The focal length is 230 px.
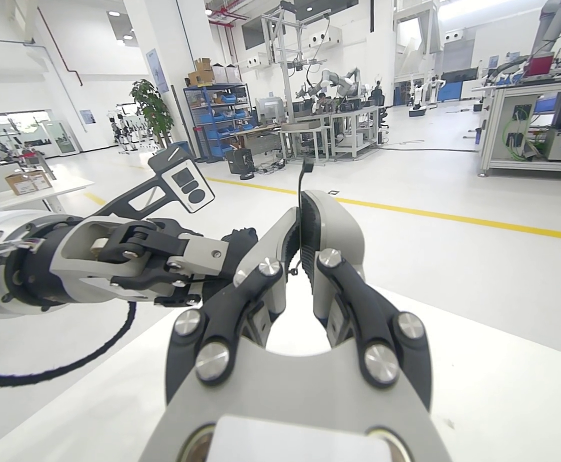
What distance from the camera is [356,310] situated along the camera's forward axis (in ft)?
0.243

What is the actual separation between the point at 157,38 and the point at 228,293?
5.832 m

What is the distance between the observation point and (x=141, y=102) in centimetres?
480.1

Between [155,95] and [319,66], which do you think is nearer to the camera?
[319,66]

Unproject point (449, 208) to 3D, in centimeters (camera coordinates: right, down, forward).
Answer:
(157.0, -21.3, 190.9)

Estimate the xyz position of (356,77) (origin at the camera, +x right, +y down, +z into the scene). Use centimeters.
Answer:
(139.7, -282.7, 363.8)

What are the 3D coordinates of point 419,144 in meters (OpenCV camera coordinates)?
(2.662, -1.642, 3.826)

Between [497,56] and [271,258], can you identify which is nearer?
[271,258]

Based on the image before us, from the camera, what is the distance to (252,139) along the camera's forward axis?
4273 mm

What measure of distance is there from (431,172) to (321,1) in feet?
19.874

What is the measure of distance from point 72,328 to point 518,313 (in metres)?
2.469

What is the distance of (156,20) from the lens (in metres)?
3.896

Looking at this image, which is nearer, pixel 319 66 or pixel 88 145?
pixel 319 66

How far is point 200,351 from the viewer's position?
2.86 inches

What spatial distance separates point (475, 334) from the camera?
376mm

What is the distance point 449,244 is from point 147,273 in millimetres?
1901

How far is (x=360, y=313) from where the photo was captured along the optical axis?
7.3 cm

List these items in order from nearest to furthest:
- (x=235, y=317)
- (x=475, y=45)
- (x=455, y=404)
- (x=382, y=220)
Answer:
(x=235, y=317) < (x=455, y=404) < (x=382, y=220) < (x=475, y=45)

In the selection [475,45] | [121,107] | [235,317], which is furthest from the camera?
[121,107]

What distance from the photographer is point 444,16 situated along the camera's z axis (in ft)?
14.432

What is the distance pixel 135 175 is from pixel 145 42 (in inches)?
104.57

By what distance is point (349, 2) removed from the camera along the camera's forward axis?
4.892 metres

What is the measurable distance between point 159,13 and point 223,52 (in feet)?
9.033
